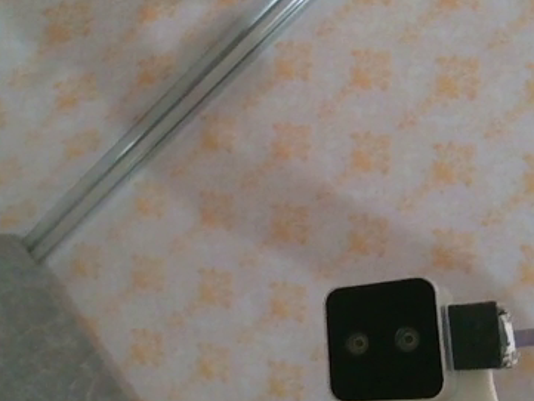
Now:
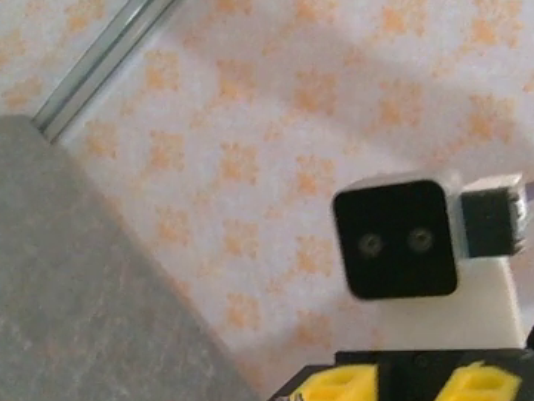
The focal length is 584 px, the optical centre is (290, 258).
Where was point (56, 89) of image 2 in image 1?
[48, 213]
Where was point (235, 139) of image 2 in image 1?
[213, 265]
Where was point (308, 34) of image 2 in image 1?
[283, 171]
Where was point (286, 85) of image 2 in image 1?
[262, 215]
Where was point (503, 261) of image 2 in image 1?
moved
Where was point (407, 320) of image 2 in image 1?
moved
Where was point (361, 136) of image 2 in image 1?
[331, 265]
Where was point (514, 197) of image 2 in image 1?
moved
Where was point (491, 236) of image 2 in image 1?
moved
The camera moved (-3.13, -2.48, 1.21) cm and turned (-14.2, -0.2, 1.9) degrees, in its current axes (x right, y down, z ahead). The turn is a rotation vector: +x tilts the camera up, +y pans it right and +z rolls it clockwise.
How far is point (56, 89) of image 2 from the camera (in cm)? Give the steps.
Same point in image 1: (48, 213)
Lens distortion: small
Corrected for the turn = (48, 213) rotated by (14.2, 0.2, -1.9) degrees = (34, 70)
Disparity in x = 34 - 56 = -22 px
Pixels from centre = 34 - 290 = -256 px
Depth = (focal length * move right - pixels from centre * move ahead) / disparity = (584 * (-3.13) - (-256) * 1.21) / (-22) = (-1827.92 - (-309.76)) / (-22) = -1518.16 / (-22) = 69.0 cm
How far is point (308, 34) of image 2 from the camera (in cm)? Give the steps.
Same point in image 1: (283, 171)
Lens distortion: small
Corrected for the turn = (283, 171) rotated by (14.2, 0.2, -1.9) degrees = (279, 14)
Disparity in x = 279 - 308 = -29 px
Pixels from centre = 279 - 290 = -11 px
Depth = (focal length * move right - pixels from centre * move ahead) / disparity = (584 * (-3.13) - (-11) * 1.21) / (-29) = (-1827.92 - (-13.31)) / (-29) = -1814.61 / (-29) = 62.6 cm
